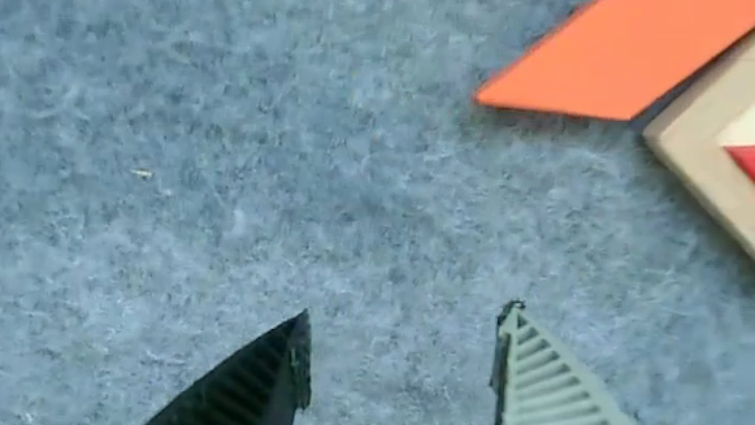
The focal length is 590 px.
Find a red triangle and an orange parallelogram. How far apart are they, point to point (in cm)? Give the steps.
Red triangle: pixel (742, 154), depth ≈ 13.3 cm
Orange parallelogram: pixel (678, 8), depth ≈ 12.4 cm
Difference in the image plane ≈ 3.5 cm
Depth difference = 13.3 - 12.4 = 0.9 cm
Distance = √(difference in the image plane² + depth difference²) = √(3.5² + 0.9²) = 3.6 cm
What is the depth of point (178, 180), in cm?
14.9
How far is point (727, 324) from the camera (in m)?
0.154
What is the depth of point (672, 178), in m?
0.144
